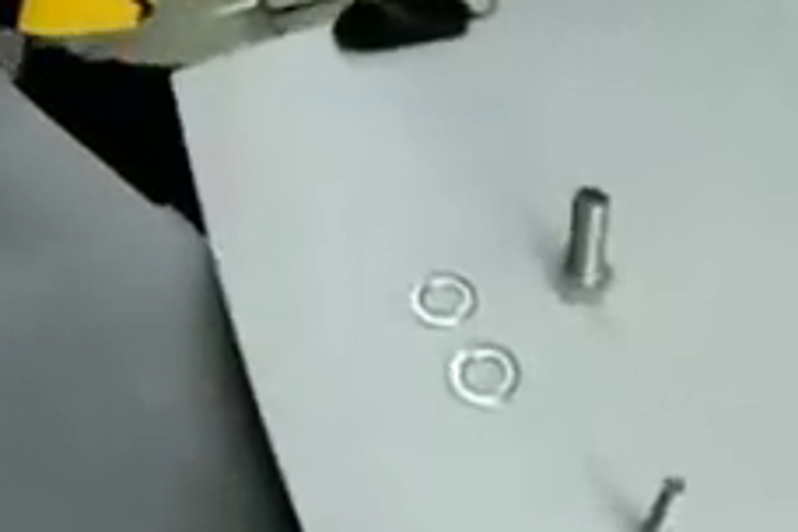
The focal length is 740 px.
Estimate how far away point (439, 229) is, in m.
0.441
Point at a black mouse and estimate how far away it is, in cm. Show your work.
Location: (400, 15)
Edges: (332, 27), (467, 4)
Size in pixels = √((467 − 332)² + (27 − 4)²) = 137 px
Real size ≈ 11.1 cm
Distance = focal length × real size ÷ size in pixels = 740 × 11.1 ÷ 137 = 60.0 cm
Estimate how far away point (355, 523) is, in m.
0.320
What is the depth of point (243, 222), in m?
0.456
